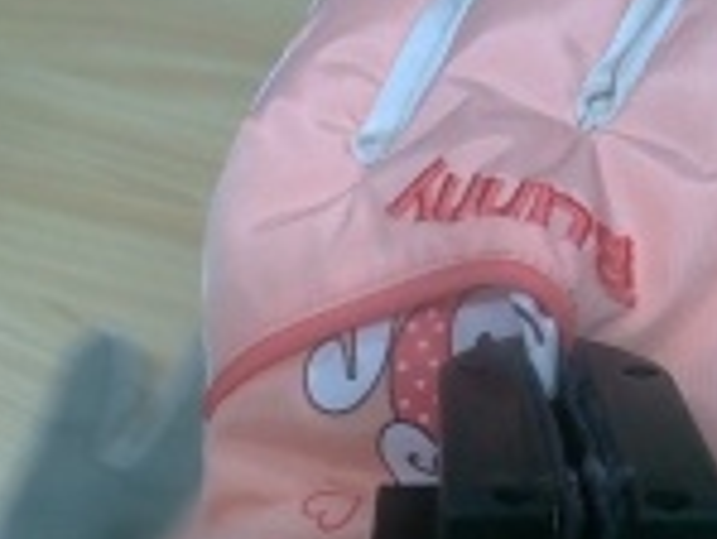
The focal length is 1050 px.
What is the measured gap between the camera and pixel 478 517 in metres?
0.076

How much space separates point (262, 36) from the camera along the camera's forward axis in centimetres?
44.1

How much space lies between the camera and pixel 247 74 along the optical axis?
42.5 cm

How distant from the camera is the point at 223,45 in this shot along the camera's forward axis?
1.434 ft

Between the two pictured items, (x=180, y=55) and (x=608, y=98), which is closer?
(x=608, y=98)

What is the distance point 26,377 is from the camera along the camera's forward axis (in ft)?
1.082

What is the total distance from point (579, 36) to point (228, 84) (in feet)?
0.915

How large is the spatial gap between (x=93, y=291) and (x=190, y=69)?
0.115m

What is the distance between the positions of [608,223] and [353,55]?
49 mm

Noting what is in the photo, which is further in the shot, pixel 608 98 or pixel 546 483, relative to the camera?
pixel 608 98

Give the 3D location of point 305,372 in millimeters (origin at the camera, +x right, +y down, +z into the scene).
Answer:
(-6, 13, 132)

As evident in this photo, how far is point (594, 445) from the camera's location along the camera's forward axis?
88mm

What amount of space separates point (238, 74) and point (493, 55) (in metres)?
0.280

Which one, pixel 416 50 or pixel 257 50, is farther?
pixel 257 50

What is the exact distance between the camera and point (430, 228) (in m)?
0.135

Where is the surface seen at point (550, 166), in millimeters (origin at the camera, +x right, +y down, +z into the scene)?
(26, -13, 139)

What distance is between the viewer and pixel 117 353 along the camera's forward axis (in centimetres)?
33.2
